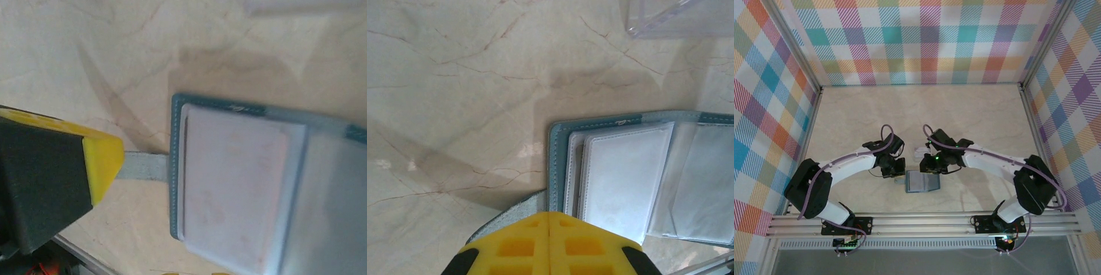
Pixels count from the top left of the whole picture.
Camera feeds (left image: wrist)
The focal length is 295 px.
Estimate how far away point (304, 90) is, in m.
0.135
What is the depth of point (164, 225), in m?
0.223
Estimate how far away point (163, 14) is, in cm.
16.4
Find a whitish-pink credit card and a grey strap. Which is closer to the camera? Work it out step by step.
Whitish-pink credit card: at (235, 191), depth ~ 16.1 cm
Grey strap: at (144, 165), depth ~ 20.3 cm
Compare the depths: 16.1 < 20.3
Closer: whitish-pink credit card
